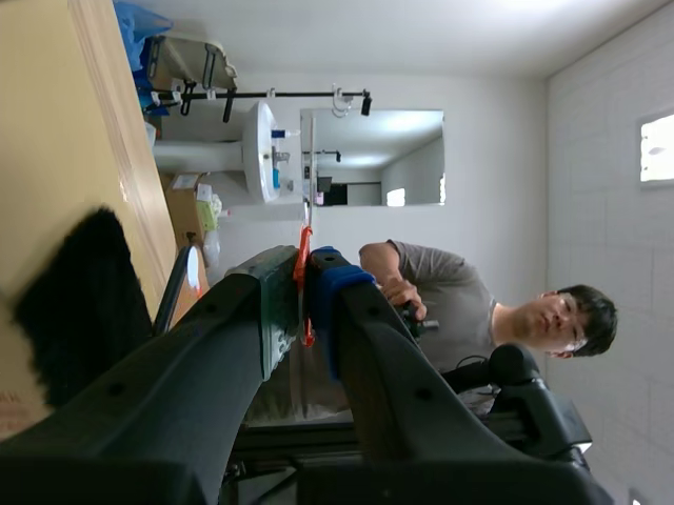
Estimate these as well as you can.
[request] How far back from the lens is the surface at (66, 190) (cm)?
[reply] about 16.4 cm
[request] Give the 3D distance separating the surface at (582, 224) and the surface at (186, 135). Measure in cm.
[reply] about 219.4 cm
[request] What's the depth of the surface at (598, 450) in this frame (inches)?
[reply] about 82.6 in
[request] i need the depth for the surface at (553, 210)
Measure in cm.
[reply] about 239.5 cm
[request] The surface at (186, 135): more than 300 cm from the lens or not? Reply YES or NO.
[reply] NO
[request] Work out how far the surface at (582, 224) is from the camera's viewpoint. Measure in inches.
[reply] about 84.7 in
